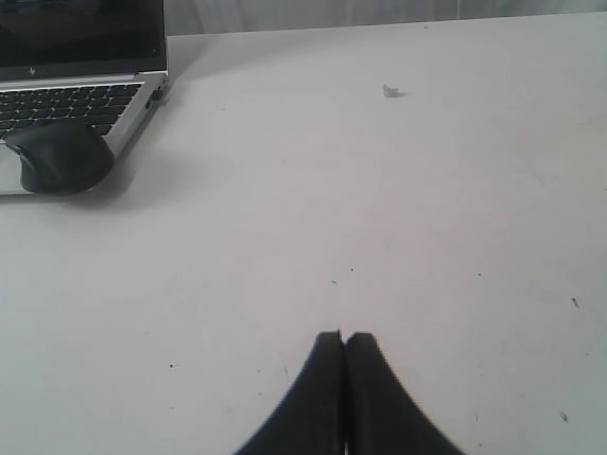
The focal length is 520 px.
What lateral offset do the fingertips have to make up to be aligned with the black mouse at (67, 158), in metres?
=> About 0.193 metres to the left, I think.
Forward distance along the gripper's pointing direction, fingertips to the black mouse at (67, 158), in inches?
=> Approximately 10.5 inches.
